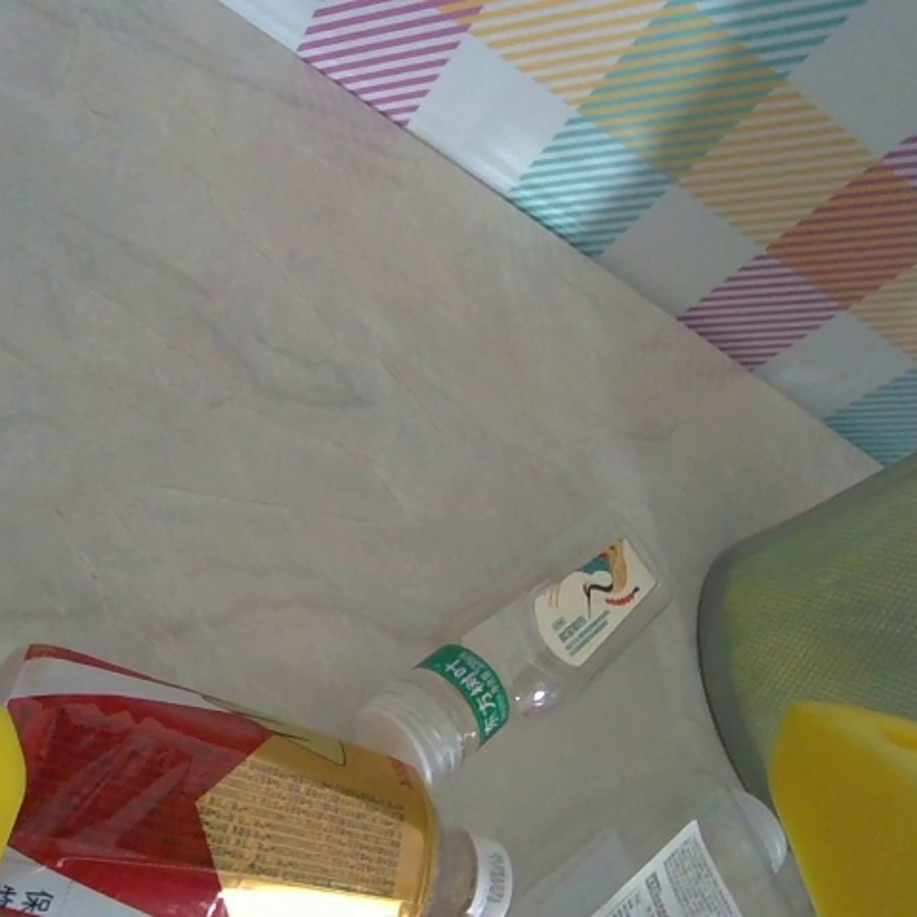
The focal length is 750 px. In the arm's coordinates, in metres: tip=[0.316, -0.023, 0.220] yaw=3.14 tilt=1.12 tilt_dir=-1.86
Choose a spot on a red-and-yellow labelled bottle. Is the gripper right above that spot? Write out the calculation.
Red-and-yellow labelled bottle: pixel (209, 803)
Where the gripper would land: (122, 852)
Offset right in the image: about 0.021 m
Offset up in the image: about 0.013 m
Image right, in the arm's axes = (cos(yaw), sin(yaw)) = (cos(3.14), sin(3.14)) = (-1.000, 0.002)
Image up, in the arm's axes = (-sin(yaw), cos(yaw)) = (-0.002, -1.000)
Move = offset right * image right + offset up * image up = 0.021 * (-1.000, 0.002) + 0.013 * (-0.002, -1.000) = (-0.021, -0.013) m
Goal = tip + move = (0.316, -0.023) + (-0.021, -0.013) = (0.295, -0.036) m
Length of the move = sqrt((-0.021)^2 + (-0.013)^2) = 0.025 m
Lined up (within 0.02 m)? 0.025 >= 0.02, so no
